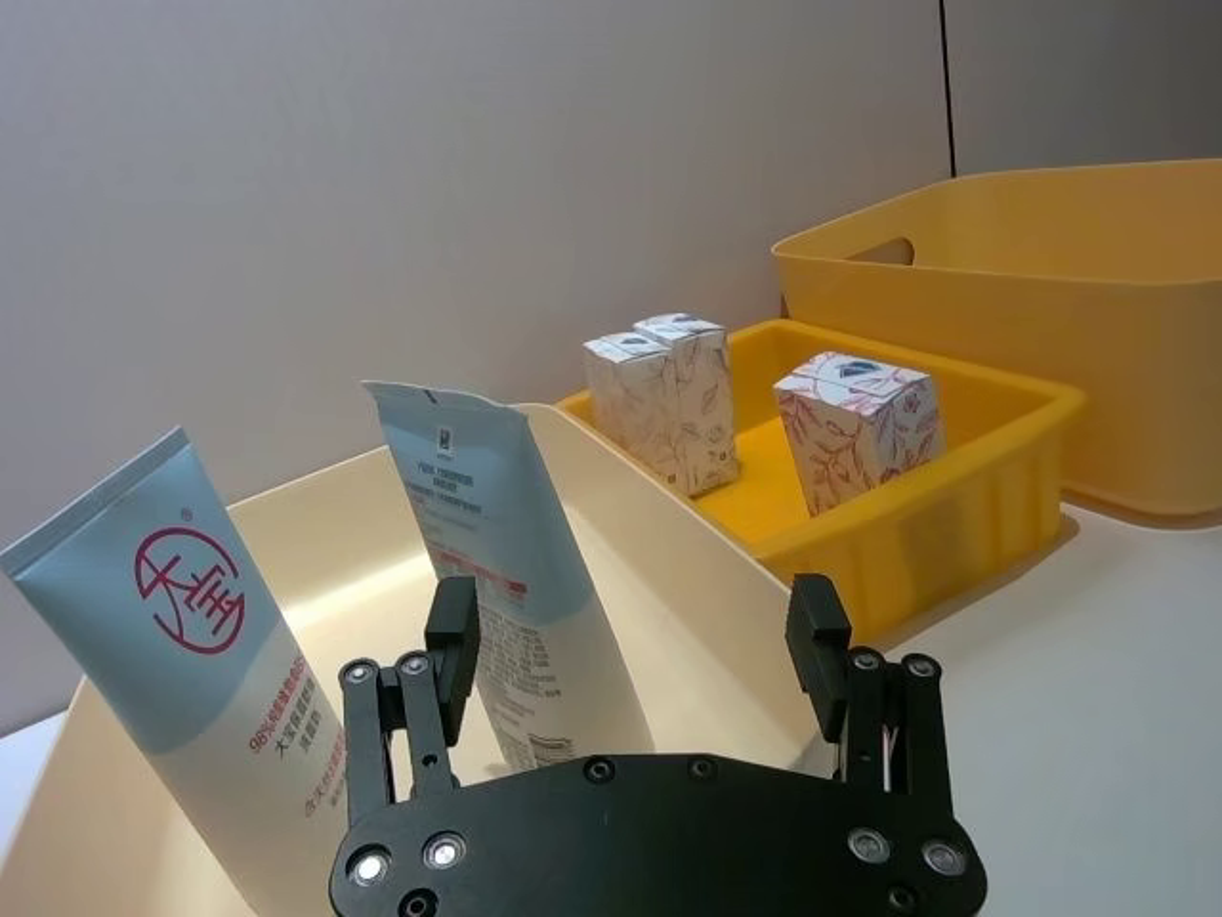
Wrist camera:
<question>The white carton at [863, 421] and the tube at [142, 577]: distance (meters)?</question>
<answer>0.245 m</answer>
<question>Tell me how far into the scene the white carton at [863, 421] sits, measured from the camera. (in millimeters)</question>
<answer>291 mm</answer>
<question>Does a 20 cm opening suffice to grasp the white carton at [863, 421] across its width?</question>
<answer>Yes</answer>
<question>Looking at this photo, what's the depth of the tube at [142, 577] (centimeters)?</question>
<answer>19.6 cm</answer>
